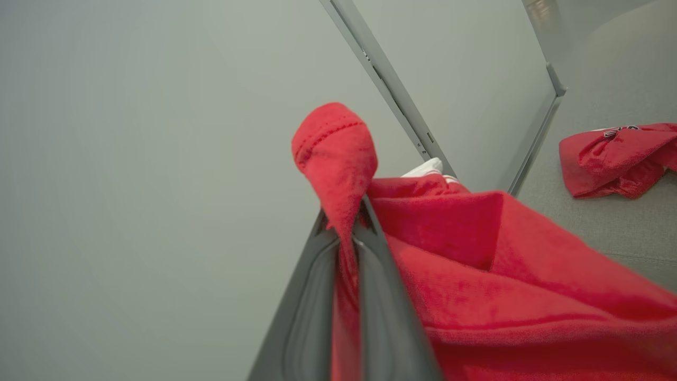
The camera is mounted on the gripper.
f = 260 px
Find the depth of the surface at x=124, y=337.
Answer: 35.8cm.
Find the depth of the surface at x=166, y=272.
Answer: 38.9cm.
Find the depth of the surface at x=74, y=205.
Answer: 33.0cm.
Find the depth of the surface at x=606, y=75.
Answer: 64.9cm.
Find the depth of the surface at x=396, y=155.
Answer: 65.7cm.
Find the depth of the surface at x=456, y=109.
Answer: 78.5cm.
